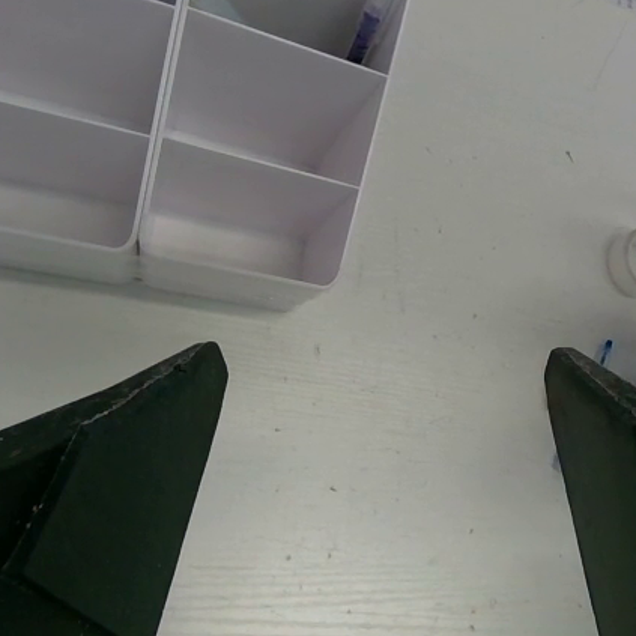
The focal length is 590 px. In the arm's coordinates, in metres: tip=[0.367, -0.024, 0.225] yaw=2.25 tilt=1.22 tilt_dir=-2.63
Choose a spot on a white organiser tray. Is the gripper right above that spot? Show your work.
White organiser tray: at (130, 136)
Spot straight below the gripper: (243, 421)
Gap right in the picture: about -0.072 m
Gap up in the picture: about 0.110 m
Picture right, in the arm's axes = (cos(yaw), sin(yaw)) = (cos(2.25), sin(2.25)) = (-0.628, 0.778)
Picture up, in the arm's axes = (-sin(yaw), cos(yaw)) = (-0.778, -0.628)
Move = gap right * picture right + gap up * picture up = -0.072 * (-0.628, 0.778) + 0.110 * (-0.778, -0.628) = (-0.040, -0.125) m
Target = tip + move = (0.367, -0.024) + (-0.040, -0.125) = (0.327, -0.149) m
Distance to move = sqrt((-0.040)^2 + (-0.125)^2) = 0.131 m
Lined up (within 0.02 m)? 0.131 >= 0.02, so no
